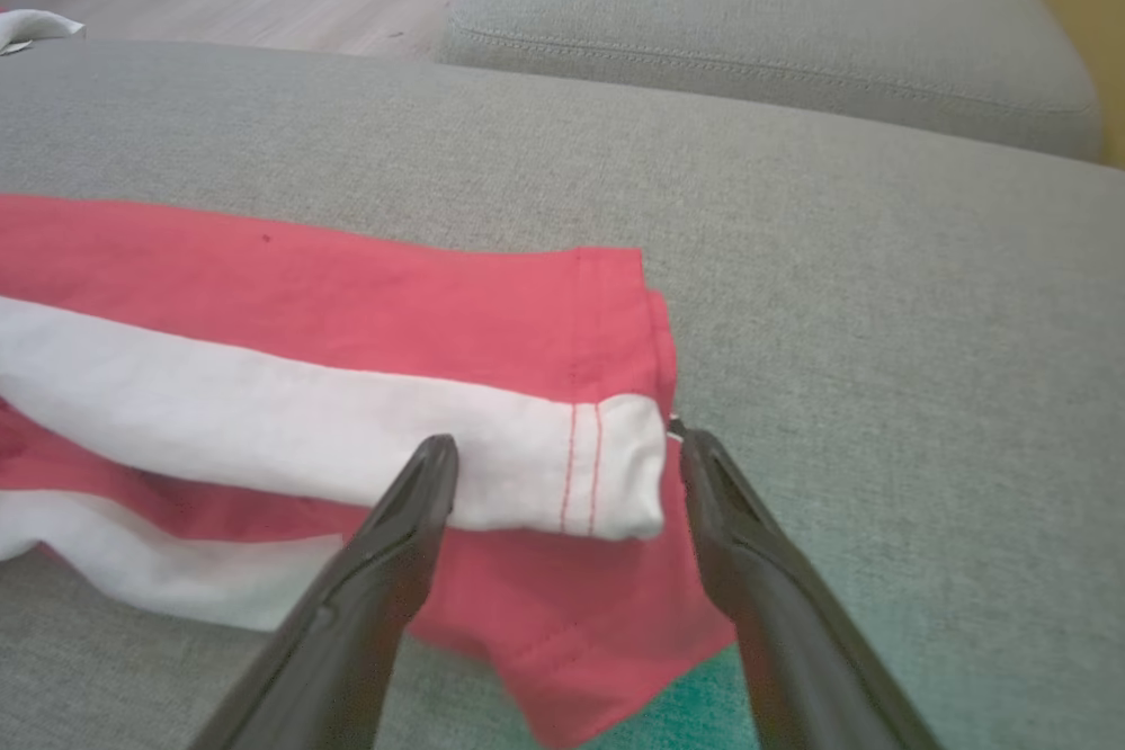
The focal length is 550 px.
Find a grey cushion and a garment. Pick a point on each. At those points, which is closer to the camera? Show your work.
Grey cushion: at (976, 317), depth ≈ 18.7 cm
Garment: at (150, 381), depth ≈ 11.6 cm
Depths: 11.6 < 18.7
Closer: garment
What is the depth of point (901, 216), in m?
0.221
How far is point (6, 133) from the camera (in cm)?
25.3
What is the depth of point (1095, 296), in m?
0.197
